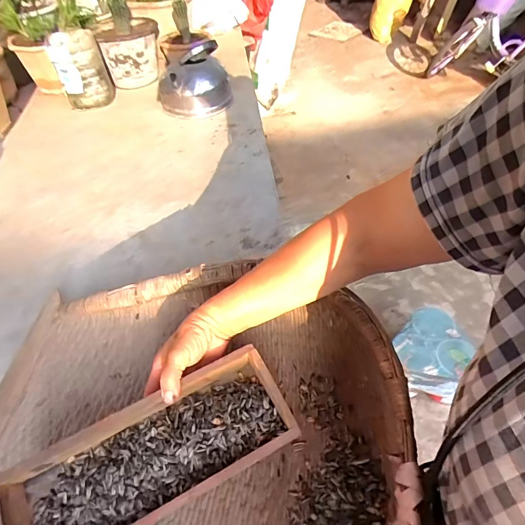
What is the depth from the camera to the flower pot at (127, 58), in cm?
130.1
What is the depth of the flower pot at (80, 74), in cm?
117.7
